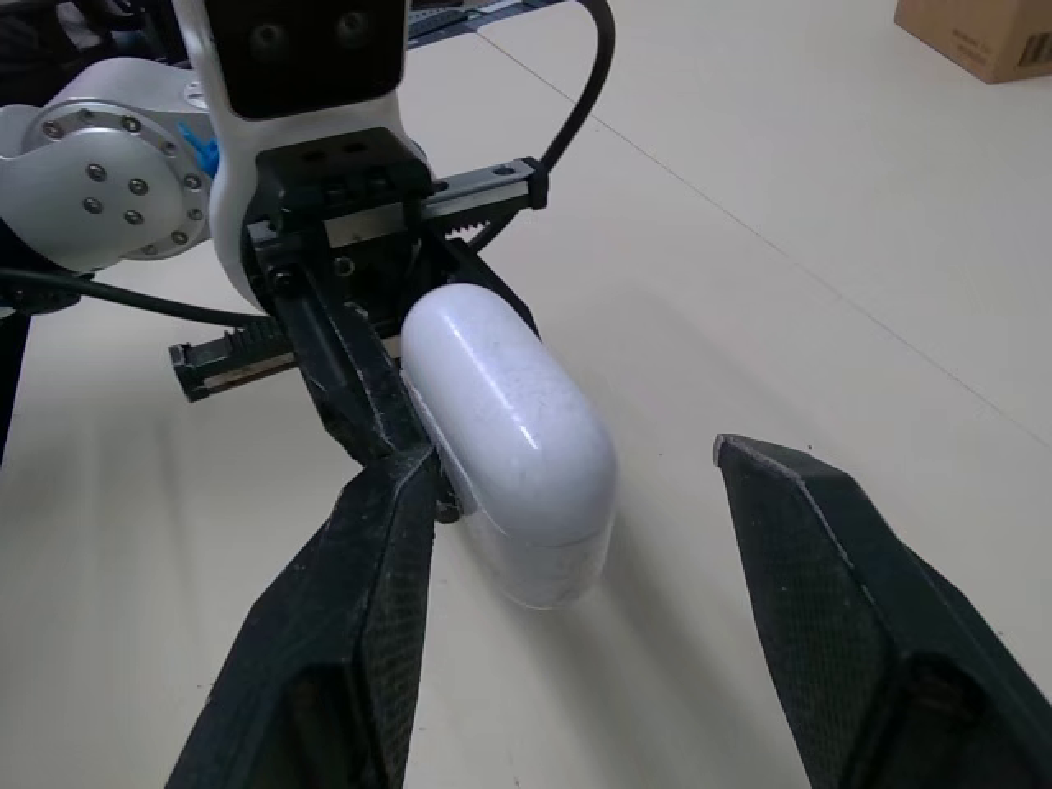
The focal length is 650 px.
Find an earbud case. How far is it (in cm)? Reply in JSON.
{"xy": [512, 434], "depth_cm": 8.6}
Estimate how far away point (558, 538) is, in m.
0.09
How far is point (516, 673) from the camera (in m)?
0.20
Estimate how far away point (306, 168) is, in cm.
14.8
